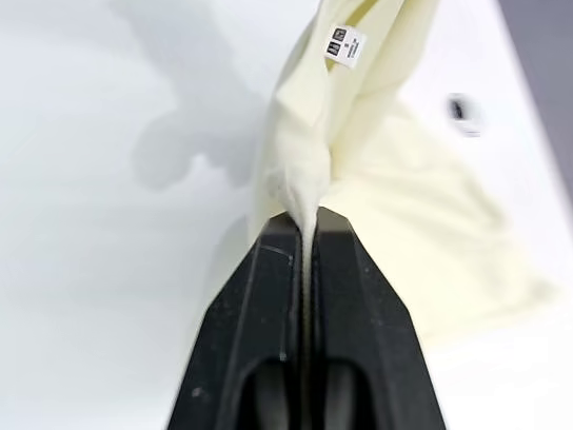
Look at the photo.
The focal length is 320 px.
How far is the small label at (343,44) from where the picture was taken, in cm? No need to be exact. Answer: 13cm.
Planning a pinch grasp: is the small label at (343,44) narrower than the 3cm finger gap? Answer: Yes.
